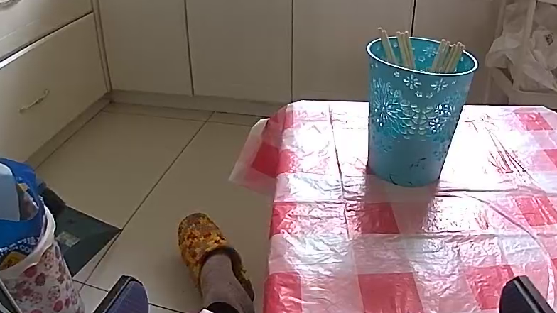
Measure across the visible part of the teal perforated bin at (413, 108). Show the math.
Real span ≈ 11.0 cm
Opposite edges: (369, 112), (460, 111)
Span in pixels = √((460 - 369)² + (112 - 111)²) = 91 px
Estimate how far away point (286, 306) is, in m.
0.378
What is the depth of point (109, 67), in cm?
152.7
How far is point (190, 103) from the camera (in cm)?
156.4
